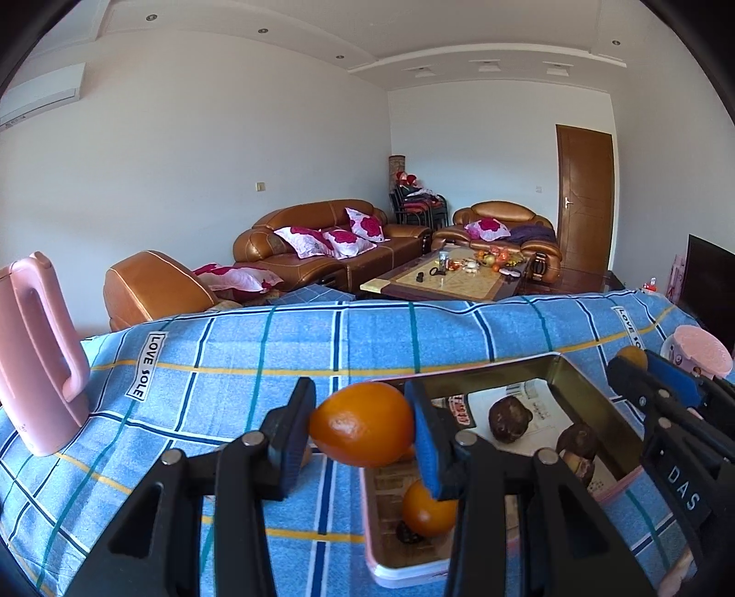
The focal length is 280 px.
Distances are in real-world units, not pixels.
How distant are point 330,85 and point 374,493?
3949 mm

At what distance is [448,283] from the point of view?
1471mm

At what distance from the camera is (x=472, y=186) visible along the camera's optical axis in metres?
3.558

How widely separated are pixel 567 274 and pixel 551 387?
3.826 metres

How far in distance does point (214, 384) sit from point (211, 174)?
7.737 ft

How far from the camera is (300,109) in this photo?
8.062 feet

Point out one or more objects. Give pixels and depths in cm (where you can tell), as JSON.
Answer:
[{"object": "pink box", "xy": [400, 573]}, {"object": "blue checked tablecloth", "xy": [257, 353], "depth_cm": 27.8}, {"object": "pink kettle", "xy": [36, 353]}]

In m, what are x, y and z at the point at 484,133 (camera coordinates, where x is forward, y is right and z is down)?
(3.154, 1.804, -2.603)

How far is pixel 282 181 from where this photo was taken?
8.386 feet

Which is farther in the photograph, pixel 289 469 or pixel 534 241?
pixel 534 241

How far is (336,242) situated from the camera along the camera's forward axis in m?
2.380

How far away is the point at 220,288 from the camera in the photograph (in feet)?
3.999

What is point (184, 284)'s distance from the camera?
0.902m

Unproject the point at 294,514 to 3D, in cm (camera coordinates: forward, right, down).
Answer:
(15.2, -4.4, 13.6)

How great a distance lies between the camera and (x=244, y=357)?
27.6 centimetres

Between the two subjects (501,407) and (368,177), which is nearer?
(501,407)

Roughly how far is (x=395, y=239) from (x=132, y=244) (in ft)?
8.540

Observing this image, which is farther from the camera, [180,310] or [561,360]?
[180,310]
